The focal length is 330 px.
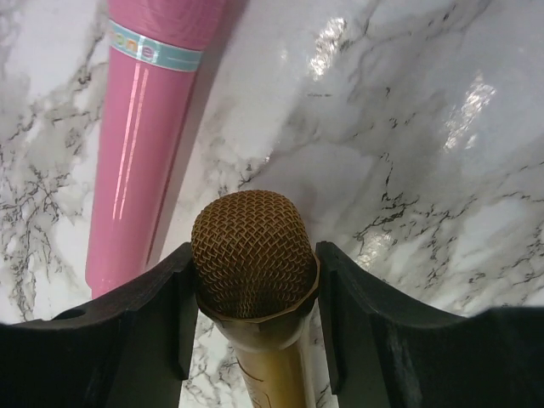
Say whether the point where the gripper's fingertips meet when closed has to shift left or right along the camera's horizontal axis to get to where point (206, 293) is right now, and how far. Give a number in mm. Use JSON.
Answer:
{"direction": "left", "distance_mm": 18}

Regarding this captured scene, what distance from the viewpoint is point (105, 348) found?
6.1 cm

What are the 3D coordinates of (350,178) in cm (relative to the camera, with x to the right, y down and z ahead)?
(3.7, -1.3, 16.1)

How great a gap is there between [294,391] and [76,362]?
122 mm

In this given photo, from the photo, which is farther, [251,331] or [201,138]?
[201,138]

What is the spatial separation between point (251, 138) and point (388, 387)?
0.13 metres

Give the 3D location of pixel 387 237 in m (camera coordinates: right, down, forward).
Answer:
(0.057, 0.016, 0.167)

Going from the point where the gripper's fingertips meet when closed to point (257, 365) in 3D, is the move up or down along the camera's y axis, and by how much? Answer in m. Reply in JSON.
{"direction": "down", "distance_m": 0.046}

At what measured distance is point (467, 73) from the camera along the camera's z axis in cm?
13.4

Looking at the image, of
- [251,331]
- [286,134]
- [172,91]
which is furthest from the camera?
[286,134]

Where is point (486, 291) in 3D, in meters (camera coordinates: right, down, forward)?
(0.106, 0.043, 0.165)

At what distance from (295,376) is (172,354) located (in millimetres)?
68

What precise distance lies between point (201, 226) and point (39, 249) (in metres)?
0.18

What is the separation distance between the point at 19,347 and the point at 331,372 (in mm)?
101

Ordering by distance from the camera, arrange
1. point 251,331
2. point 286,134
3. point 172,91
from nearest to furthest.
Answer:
point 251,331, point 172,91, point 286,134

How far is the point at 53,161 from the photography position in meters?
0.20

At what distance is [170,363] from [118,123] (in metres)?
0.10

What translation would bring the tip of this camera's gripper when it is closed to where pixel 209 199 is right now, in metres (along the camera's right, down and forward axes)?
(-0.030, -0.023, 0.035)

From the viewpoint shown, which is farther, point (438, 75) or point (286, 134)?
point (286, 134)

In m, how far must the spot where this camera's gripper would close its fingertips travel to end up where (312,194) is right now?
0.04

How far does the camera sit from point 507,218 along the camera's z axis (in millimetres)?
150

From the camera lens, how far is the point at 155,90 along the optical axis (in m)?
0.13

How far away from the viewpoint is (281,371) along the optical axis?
14.0 cm

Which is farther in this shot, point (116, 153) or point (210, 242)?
point (116, 153)

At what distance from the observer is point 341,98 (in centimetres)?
14.9

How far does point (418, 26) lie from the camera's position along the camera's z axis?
133 mm

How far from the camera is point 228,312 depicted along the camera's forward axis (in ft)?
0.39
